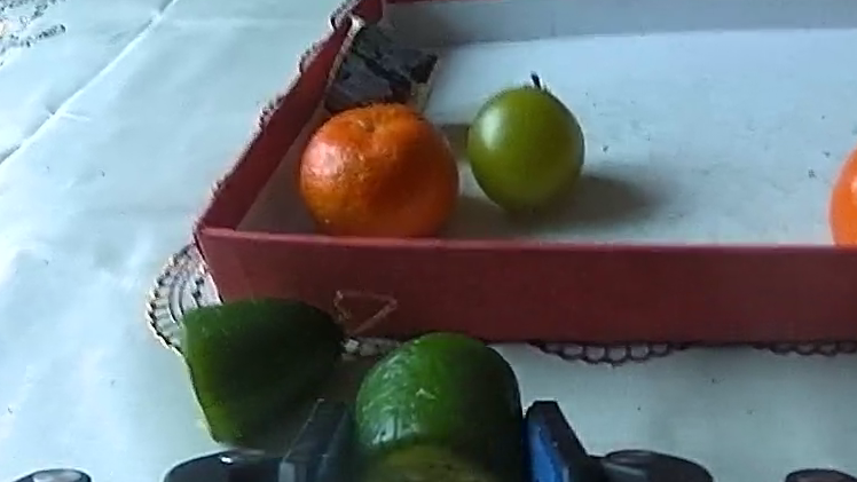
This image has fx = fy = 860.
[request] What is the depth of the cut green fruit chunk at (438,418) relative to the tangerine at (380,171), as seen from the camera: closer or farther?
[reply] Closer.
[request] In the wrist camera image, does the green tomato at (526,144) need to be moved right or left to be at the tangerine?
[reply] Left.
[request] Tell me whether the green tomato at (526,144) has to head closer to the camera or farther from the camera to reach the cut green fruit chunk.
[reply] Closer.
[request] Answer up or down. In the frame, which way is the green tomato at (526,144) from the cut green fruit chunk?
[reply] Up.
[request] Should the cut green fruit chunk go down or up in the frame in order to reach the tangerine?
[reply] Up.
